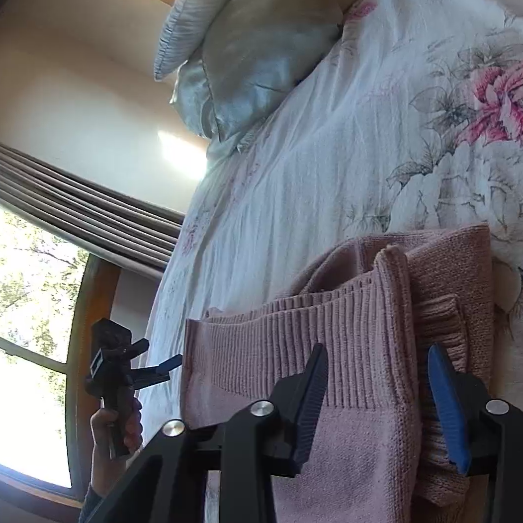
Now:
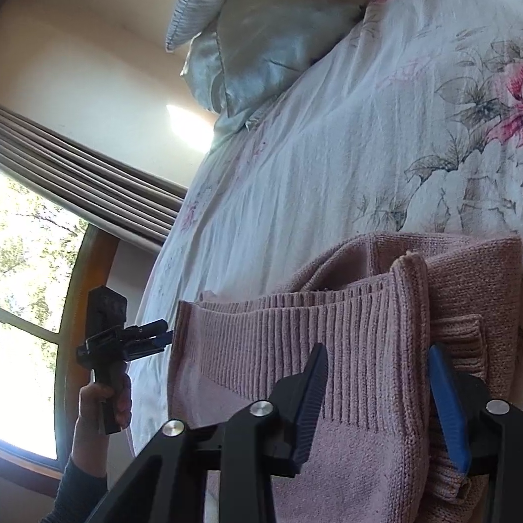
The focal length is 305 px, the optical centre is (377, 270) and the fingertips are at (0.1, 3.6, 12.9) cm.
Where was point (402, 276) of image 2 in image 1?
[384, 266]
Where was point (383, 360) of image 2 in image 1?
[375, 342]
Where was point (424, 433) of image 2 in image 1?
[415, 402]
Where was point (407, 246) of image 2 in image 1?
[389, 242]
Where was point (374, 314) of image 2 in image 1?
[365, 305]
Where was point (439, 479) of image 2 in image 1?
[433, 447]
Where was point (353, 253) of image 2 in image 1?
[344, 255]
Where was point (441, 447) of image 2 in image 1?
[433, 418]
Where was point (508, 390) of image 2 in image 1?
[490, 361]
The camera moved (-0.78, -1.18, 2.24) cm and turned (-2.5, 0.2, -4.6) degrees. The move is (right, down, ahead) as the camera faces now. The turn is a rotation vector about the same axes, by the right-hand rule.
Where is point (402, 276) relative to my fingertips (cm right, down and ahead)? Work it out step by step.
In image 1: (384, 266)
Lens distortion: small
Corrected for the turn = (384, 266) rotated by (2.5, -0.2, 4.6) degrees = (384, 253)
Shift in y = 253 - 276 = -23 px
Pixels from centre = 253 - 270 = -17 px
Depth = (focal length × move down - pixels from centre × move ahead) / shift = (305 × (-1.18) - (-17) × 2.24) / (-23) = (-359.9 - (-38.08)) / (-23) = -321.82 / (-23) = 14.0 cm
Right of the camera = (x - centre x) × depth / focal length = (402 - 377) × 14.0 / 305 = 1.1 cm
Down from the camera = (y - centre y) × depth / focal length = (276 - 270) × 14.0 / 305 = 0.3 cm
Offset = (right, down, depth) - fingertips = (1.1, 0.3, 14.0) - (0.1, 3.6, 12.9) = (1.0, -3.3, 1.1) cm
Would the fingertips close on that exact spot? no
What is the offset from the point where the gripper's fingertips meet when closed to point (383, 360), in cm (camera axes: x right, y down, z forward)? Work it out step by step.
In image 1: (375, 342)
Lens distortion: small
Corrected for the turn = (375, 342) rotated by (2.5, -0.2, 4.6) degrees = (369, 328)
Shift in y = 328 - 360 = -32 px
Pixels from centre = 328 - 270 = 58 px
Depth = (focal length × move down - pixels from centre × move ahead) / shift = (305 × (-1.18) - 58 × 2.24) / (-32) = (-359.9 - 129.92) / (-32) = -489.82 / (-32) = 15.3 cm
Right of the camera = (x - centre x) × depth / focal length = (383 - 377) × 15.3 / 305 = 0.3 cm
Down from the camera = (y - centre y) × depth / focal length = (360 - 270) × 15.3 / 305 = 4.5 cm
Offset = (right, down, depth) - fingertips = (0.3, 4.5, 15.3) - (0.1, 3.6, 12.9) = (0.2, 0.9, 2.4) cm
Would the fingertips close on that exact spot? no
